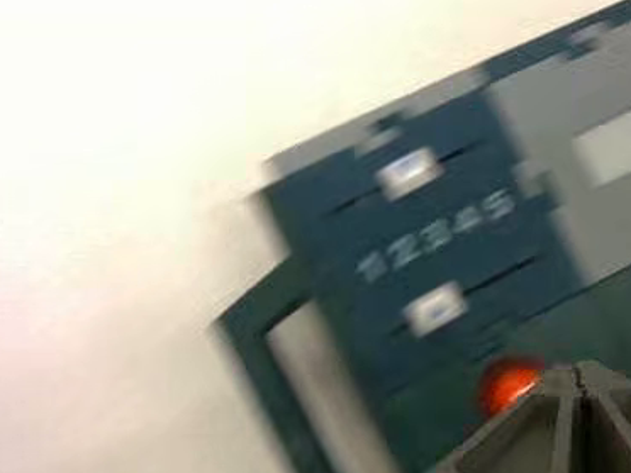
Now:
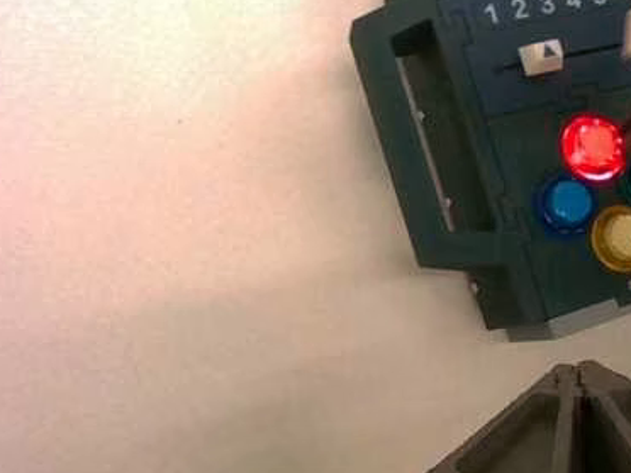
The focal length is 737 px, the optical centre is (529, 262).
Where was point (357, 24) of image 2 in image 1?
[223, 321]
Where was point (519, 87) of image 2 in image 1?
[416, 349]
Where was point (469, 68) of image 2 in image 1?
[355, 340]
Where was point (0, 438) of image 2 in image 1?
out of view
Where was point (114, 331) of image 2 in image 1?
out of view
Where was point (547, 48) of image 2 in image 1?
[437, 302]
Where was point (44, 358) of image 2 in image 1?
out of view
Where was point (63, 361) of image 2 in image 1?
out of view
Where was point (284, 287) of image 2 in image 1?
out of view
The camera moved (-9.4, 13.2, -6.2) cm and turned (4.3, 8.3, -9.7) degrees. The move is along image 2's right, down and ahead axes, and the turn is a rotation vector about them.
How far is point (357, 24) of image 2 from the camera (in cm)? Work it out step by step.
Same point in image 1: (223, 321)
Lens distortion: small
Without the rotation = (223, 321) rotated by (-4.3, -8.3, 9.7) degrees = (76, 317)
Disparity in y = 317 - 24 = 293 px
Pixels from centre = 317 - 262 = 55 px
Depth = (focal length · move down - pixels from centre · move ahead) / disparity = (737 · 13.2 - 55 · (-6.2)) / 293 = (9728.4 - (-341)) / 293 = 10069.4 / 293 = 34.4 cm
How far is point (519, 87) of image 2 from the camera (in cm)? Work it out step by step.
Same point in image 1: (416, 349)
Lens distortion: small
Without the rotation = (416, 349) rotated by (-4.3, -8.3, 9.7) degrees = (283, 379)
Disparity in y = 379 - 87 = 292 px
Pixels from centre = 379 - 262 = 117 px
Depth = (focal length · move down - pixels from centre · move ahead) / disparity = (737 · 13.2 - 117 · (-6.2)) / 292 = (9728.4 - (-725.4)) / 292 = 10453.8 / 292 = 35.8 cm
